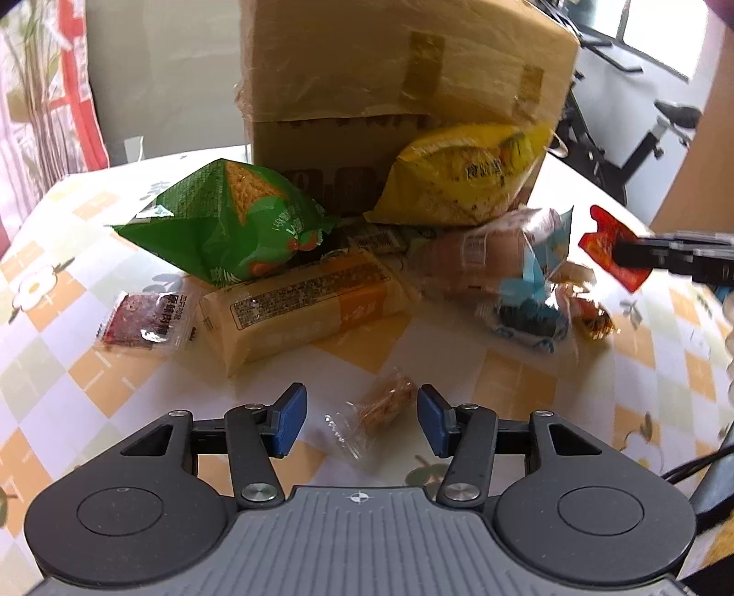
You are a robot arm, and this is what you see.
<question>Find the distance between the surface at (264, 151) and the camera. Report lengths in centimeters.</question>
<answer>22.4</answer>
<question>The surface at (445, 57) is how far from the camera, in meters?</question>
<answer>0.197</answer>
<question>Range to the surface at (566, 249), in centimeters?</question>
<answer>21.2</answer>
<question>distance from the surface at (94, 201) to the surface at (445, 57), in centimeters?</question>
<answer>38.7</answer>
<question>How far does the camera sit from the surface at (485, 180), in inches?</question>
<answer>8.0</answer>
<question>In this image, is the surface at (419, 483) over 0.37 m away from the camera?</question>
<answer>no</answer>
